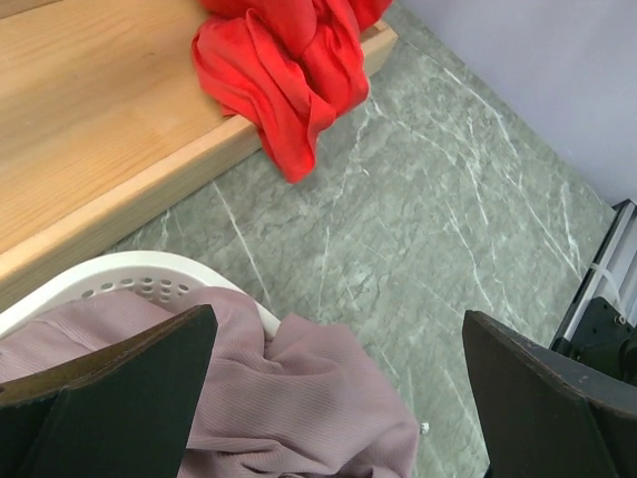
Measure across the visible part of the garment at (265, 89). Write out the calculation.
Physical size ≈ 14.7 cm
Edges: (204, 89), (368, 89)
Size in pixels = 368 - 204 = 164 px
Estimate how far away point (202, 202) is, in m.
0.394
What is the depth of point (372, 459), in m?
0.238
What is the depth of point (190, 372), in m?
0.129
